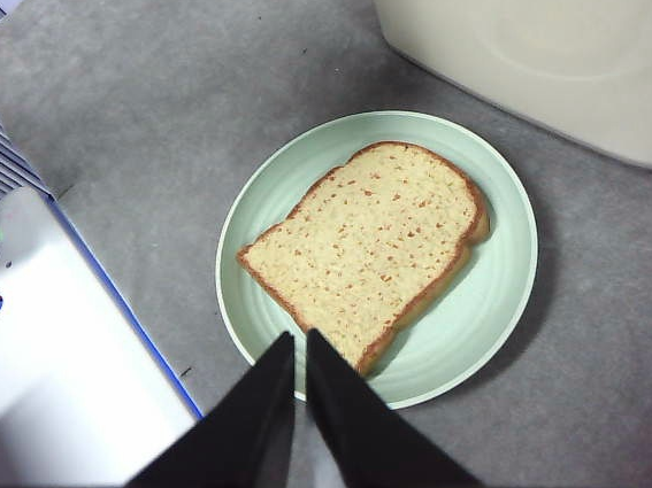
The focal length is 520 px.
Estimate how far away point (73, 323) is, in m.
0.403
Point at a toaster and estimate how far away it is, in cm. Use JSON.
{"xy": [539, 30], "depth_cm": 26.0}
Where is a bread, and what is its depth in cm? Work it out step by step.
Location: (376, 239)
Edge pixels: (295, 319), (451, 163)
Apparent size = √((451 - 295)² + (319 - 163)²) = 221 px
Physical size ≈ 13.7 cm
Distance from the camera = focal length · physical size / apparent size = 520 · 13.7 / 221 = 32.2 cm
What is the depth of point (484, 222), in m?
0.308
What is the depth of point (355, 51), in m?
0.434
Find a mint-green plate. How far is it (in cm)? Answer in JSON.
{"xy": [432, 355], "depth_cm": 30.0}
